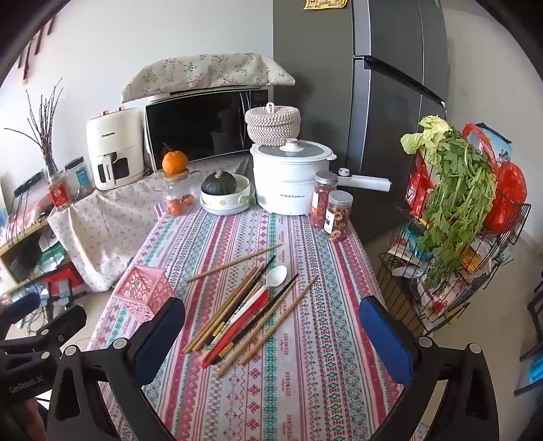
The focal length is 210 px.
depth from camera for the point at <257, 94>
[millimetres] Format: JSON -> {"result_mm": 627}
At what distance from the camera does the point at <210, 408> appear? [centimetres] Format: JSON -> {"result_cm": 21.4}
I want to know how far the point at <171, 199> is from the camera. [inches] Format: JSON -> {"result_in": 23.2}
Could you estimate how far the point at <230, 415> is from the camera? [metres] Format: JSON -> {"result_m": 0.209}
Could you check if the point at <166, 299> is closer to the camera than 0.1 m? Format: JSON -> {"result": false}
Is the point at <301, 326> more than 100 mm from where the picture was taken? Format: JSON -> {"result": true}
